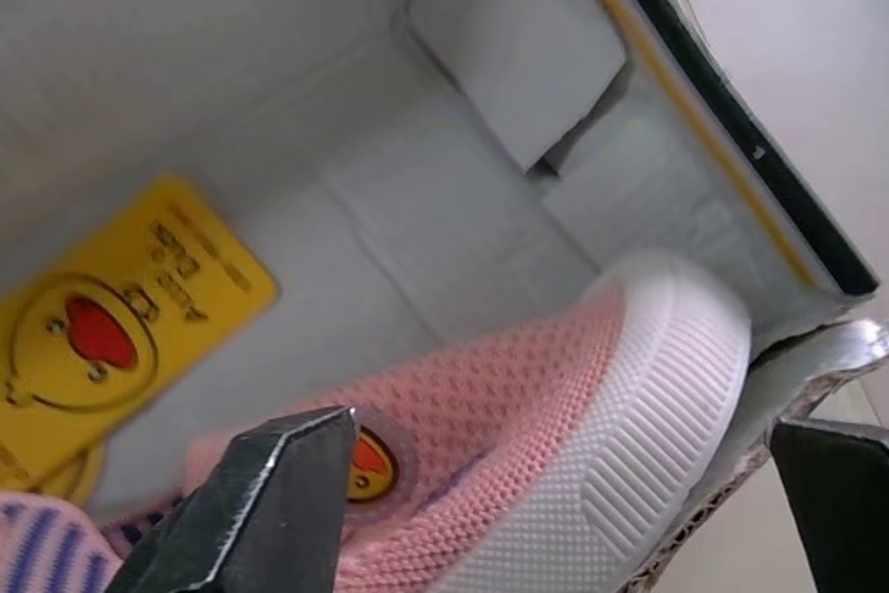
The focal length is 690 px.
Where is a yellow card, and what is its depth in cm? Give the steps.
Pixel: (111, 323)
Opposite edges: (39, 281), (135, 409)
Apparent size = √((135 − 39)² + (409 − 281)²) = 160 px
Real size ≈ 3.8 cm
Depth = focal length × real size ÷ apparent size = 690 × 3.8 ÷ 160 = 16.4 cm
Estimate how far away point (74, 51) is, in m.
0.140
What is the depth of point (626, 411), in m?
0.109
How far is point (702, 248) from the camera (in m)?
0.145
